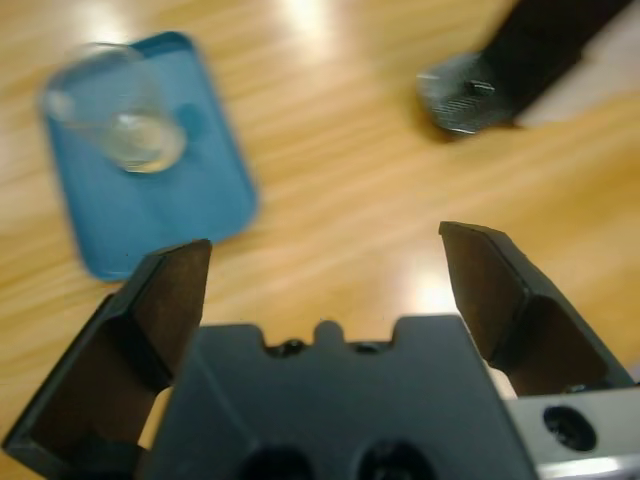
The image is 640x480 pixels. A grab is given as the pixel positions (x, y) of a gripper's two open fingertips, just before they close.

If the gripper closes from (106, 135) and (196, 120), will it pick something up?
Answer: No

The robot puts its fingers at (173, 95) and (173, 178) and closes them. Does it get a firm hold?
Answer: No

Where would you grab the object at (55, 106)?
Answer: [[77, 143], [147, 89]]

